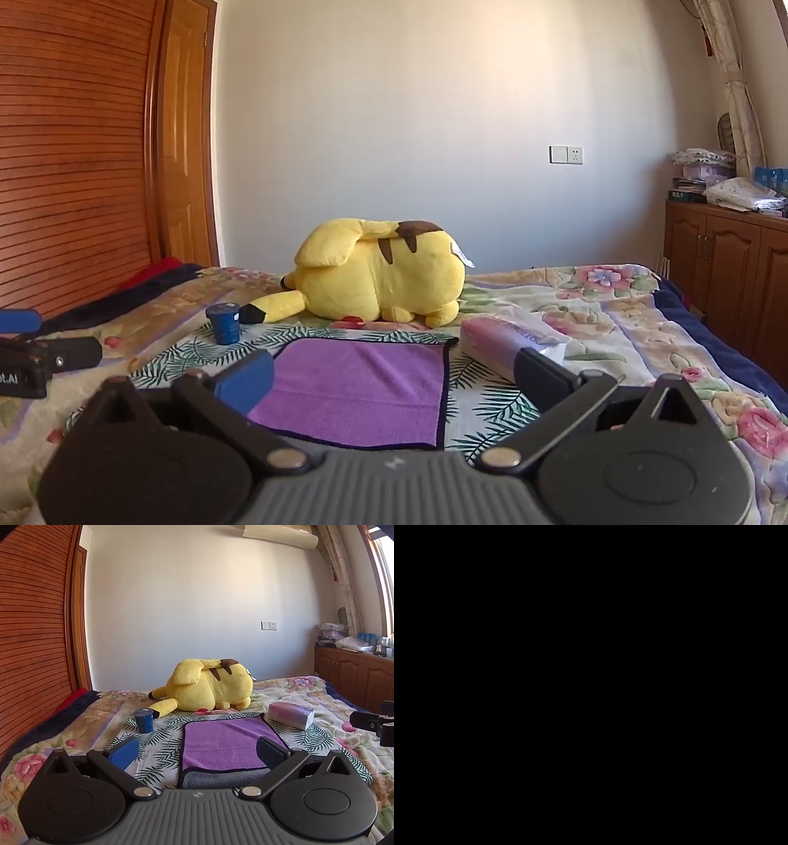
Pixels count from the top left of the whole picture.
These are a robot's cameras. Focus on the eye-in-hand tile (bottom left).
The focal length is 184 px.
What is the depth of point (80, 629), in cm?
144.5
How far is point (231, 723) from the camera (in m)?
0.578
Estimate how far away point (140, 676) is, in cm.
173.6
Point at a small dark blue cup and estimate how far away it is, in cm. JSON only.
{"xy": [144, 721], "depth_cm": 53.6}
